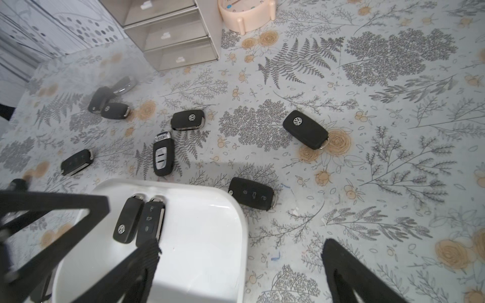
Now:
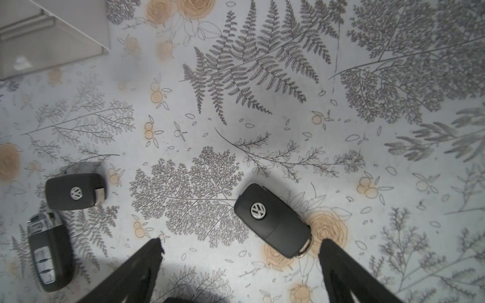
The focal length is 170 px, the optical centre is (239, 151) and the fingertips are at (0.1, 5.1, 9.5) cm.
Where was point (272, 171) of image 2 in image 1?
[305, 110]
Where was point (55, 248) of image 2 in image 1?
[169, 149]
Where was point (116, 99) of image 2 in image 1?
[219, 79]
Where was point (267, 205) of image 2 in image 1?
[302, 118]
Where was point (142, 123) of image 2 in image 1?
[231, 89]
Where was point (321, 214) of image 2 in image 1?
[334, 131]
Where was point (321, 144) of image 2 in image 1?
[333, 96]
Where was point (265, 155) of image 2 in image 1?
[301, 102]
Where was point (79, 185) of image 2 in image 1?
[194, 113]
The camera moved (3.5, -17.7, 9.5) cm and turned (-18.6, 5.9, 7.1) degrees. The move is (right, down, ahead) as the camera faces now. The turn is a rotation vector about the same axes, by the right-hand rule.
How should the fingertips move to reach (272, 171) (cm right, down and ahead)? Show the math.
Match in image 1: (305, 110)
Lens distortion: small
Corrected for the turn = (305, 110) rotated by (18.6, -5.9, -7.1) degrees = (284, 39)
Parallax in y = 39 − 171 = -132 px
Pixels from centre = 39 − 151 = -112 px
Depth = (focal length × move down − pixels from centre × move ahead) ÷ parallax = (170 × (-17.7) − (-112) × 9.5) ÷ (-132) = (-3009 − (-1064)) ÷ (-132) = -1945 ÷ (-132) = 14.7 cm
Right of the camera = (x − centre x) × depth ÷ focal length = (272 − 239) × 14.7 ÷ 170 = 2.9 cm
Down from the camera = (y − centre y) × depth ÷ focal length = (171 − 151) × 14.7 ÷ 170 = 1.7 cm
From the fingertips = (right, down, depth) − fingertips = (2.9, 1.7, 14.7) − (0.1, 5.1, 9.5) = (2.8, -3.4, 5.2) cm
Between the fingers? no
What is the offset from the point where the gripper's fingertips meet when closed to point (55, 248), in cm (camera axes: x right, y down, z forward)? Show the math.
Match in image 1: (169, 149)
Lens distortion: small
Corrected for the turn = (169, 149) rotated by (18.6, -5.9, -7.1) degrees = (140, 101)
Parallax in y = 101 − 248 = -147 px
Pixels from centre = 101 − 151 = -50 px
Depth = (focal length × move down − pixels from centre × move ahead) ÷ parallax = (170 × (-17.7) − (-50) × 9.5) ÷ (-147) = (-3009 − (-475)) ÷ (-147) = -2534 ÷ (-147) = 17.2 cm
Right of the camera ≈ -18.7 cm
Down from the camera ≈ 9.1 cm
From the fingertips = (right, down, depth) − fingertips = (-18.7, 9.1, 17.2) − (0.1, 5.1, 9.5) = (-18.8, 4.0, 7.7) cm
Between the fingers? no
